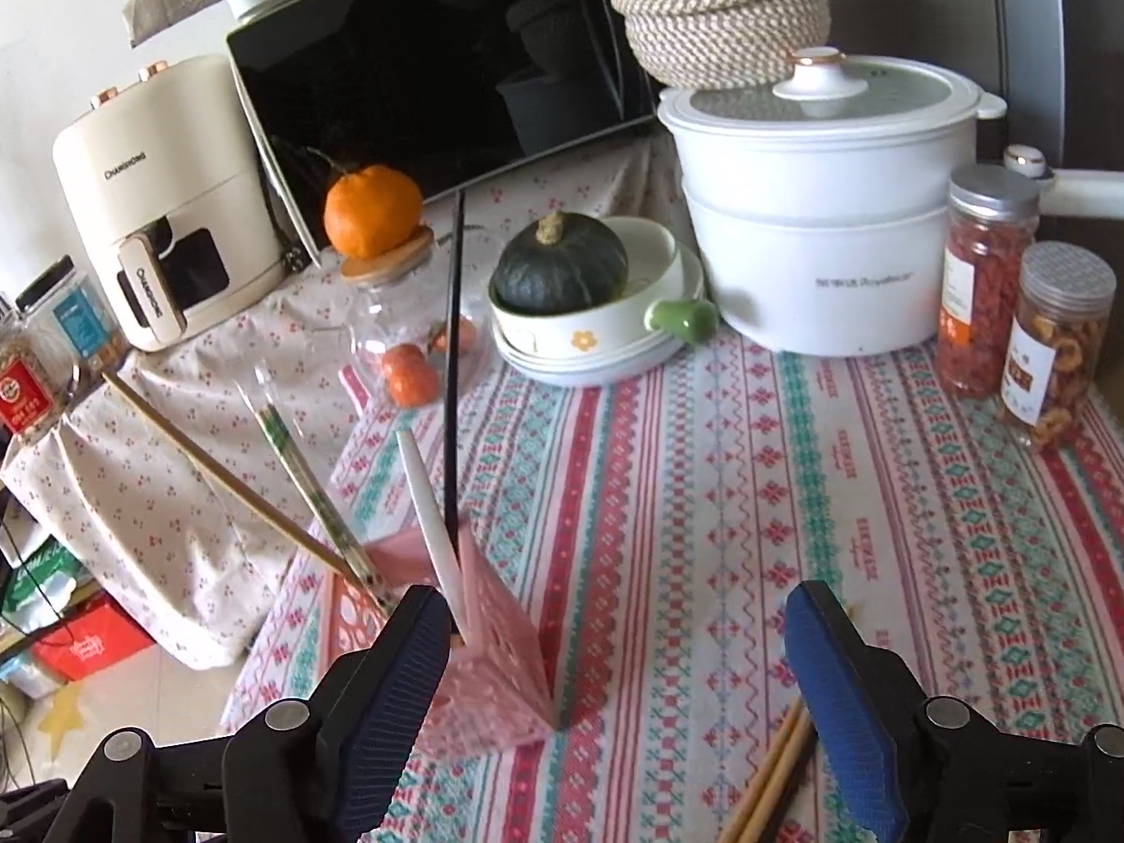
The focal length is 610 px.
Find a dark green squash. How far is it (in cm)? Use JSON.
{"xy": [568, 263], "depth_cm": 42.7}
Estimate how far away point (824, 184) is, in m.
0.33
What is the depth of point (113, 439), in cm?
53.6
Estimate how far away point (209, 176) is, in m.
0.49
